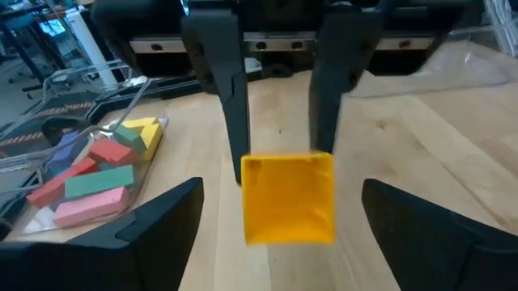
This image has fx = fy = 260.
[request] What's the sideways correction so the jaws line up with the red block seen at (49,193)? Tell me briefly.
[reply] 25.0 cm left.
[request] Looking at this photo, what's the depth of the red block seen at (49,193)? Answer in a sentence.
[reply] It's roughly 29.3 cm from the lens.
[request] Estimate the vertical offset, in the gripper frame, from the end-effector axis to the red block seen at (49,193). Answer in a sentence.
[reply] Move 9.3 cm down.
